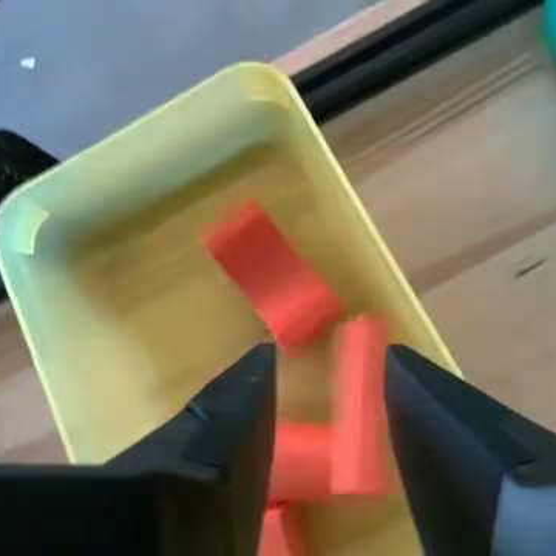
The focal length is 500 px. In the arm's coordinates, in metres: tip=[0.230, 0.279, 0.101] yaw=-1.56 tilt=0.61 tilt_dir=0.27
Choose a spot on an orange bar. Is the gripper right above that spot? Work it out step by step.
Orange bar: at (359, 380)
Spot straight below the gripper: (360, 384)
Offset right in the image ≈ 0.000 m
Offset up in the image ≈ 0.001 m
Image right, in the arm's axes = (cos(yaw), sin(yaw)) = (cos(-1.56), sin(-1.56)) = (0.011, -1.000)
Image up, in the arm's axes = (-sin(yaw), cos(yaw)) = (1.000, 0.011)
Move = offset right × image right + offset up × image up = 0.000 × (0.011, -1.000) + 0.001 × (1.000, 0.011) = (0.001, 0.000) m
New position = tip + move = (0.230, 0.279) + (0.001, 0.000) = (0.231, 0.279) m
Distance to move = √(0.001² + 0.000²) = 0.001 m
Lined up (within 0.02 m)? 0.001 < 0.02, so yes
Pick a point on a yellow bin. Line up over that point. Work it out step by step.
Yellow bin: at (139, 322)
Spot straight below the gripper: (360, 384)
Offset right in the image ≈ -0.106 m
Offset up in the image ≈ 0.031 m
Image right, in the arm's axes = (cos(yaw), sin(yaw)) = (cos(-1.56), sin(-1.56)) = (0.011, -1.000)
Image up, in the arm's axes = (-sin(yaw), cos(yaw)) = (1.000, 0.011)
Move = offset right × image right + offset up × image up = -0.106 × (0.011, -1.000) + 0.031 × (1.000, 0.011) = (0.030, 0.106) m
New position = tip + move = (0.230, 0.279) + (0.030, 0.106) = (0.260, 0.385) m
Distance to move = √(0.030² + 0.106²) = 0.110 m
Already lined up (within 0.02 m)? 0.110 ≥ 0.02, so no
